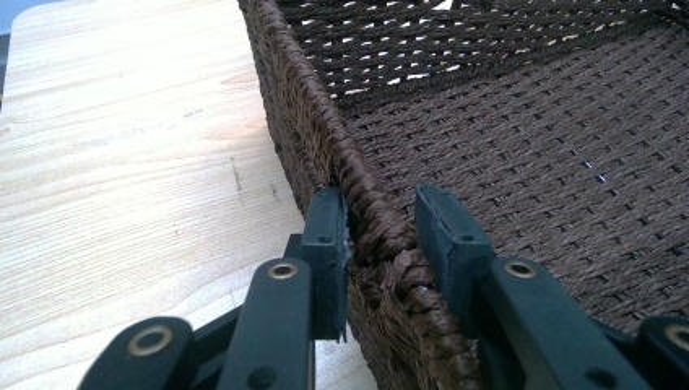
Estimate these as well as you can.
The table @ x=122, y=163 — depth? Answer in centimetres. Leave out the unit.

24.0

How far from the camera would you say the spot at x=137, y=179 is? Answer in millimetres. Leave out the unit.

233

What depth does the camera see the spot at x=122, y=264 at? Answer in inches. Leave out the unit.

7.9

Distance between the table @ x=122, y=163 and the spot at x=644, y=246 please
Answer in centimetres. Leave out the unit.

32.9

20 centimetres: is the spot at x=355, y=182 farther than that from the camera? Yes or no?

no

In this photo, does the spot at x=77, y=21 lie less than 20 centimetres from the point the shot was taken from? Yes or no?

no

